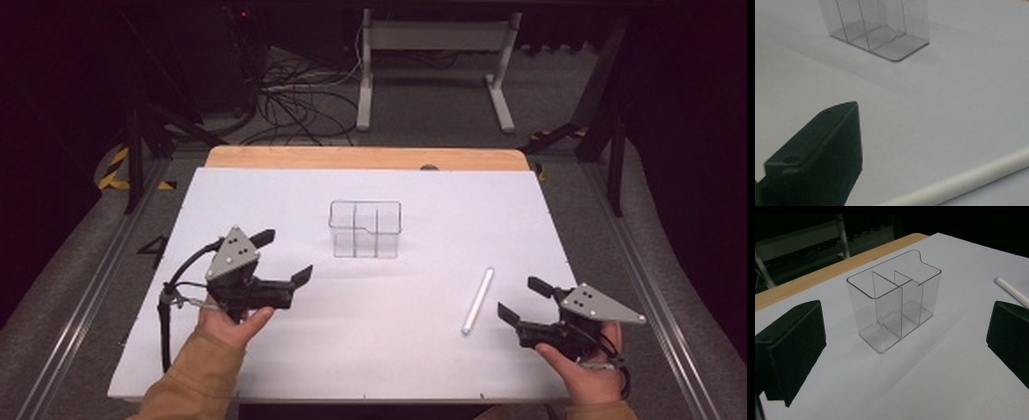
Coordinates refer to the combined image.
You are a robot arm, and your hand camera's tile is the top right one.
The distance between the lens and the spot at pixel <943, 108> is 25.0 cm.
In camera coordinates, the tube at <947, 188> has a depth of 17.6 cm.
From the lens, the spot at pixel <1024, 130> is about 21.6 cm away.
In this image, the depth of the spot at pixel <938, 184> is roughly 17.8 cm.
